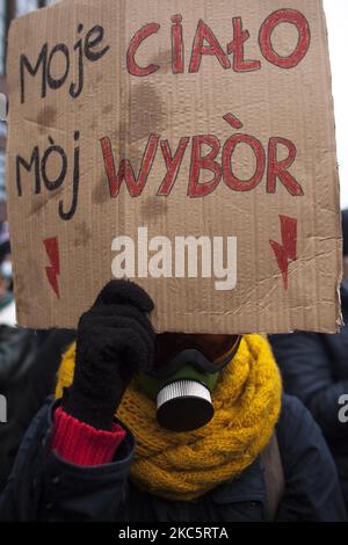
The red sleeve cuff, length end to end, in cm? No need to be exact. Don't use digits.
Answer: Nine centimetres
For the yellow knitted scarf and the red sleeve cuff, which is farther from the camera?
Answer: The yellow knitted scarf
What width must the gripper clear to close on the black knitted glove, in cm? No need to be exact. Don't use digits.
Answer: Ten centimetres
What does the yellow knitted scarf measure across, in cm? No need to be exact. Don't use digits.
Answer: Twenty-six centimetres
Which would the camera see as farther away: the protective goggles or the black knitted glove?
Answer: The protective goggles
